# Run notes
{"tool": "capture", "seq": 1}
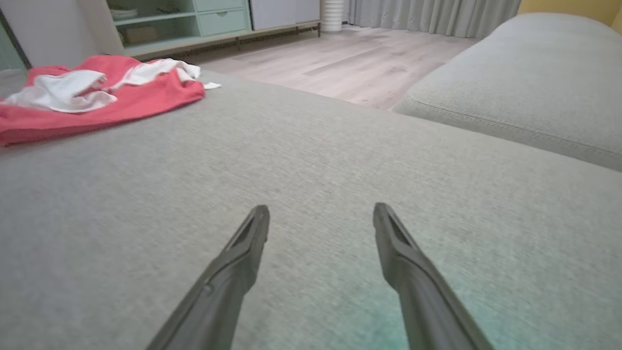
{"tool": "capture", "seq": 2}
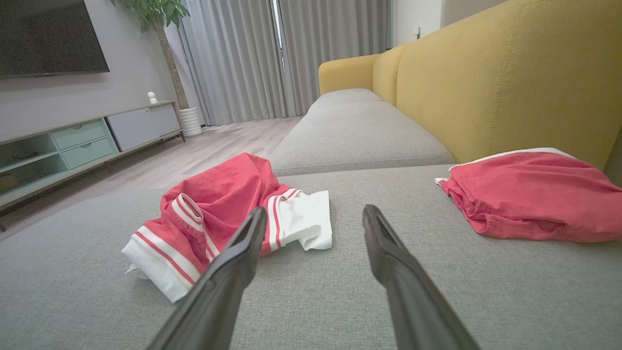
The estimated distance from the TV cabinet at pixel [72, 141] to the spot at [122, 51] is 1.41 m.
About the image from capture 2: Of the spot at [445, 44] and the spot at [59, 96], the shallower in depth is the spot at [445, 44].
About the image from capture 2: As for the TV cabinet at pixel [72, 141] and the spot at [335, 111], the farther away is the TV cabinet at pixel [72, 141].
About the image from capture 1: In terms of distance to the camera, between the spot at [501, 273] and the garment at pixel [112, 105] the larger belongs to the garment at pixel [112, 105].
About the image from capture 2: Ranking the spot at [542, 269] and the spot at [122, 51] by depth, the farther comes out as the spot at [122, 51].
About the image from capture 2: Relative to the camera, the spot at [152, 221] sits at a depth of 0.27 m.
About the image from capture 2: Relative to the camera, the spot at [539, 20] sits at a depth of 0.43 m.
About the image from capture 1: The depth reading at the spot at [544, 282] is 0.11 m.
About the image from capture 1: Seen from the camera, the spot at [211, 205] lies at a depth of 0.16 m.
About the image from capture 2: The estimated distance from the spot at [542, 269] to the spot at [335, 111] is 1.16 m.
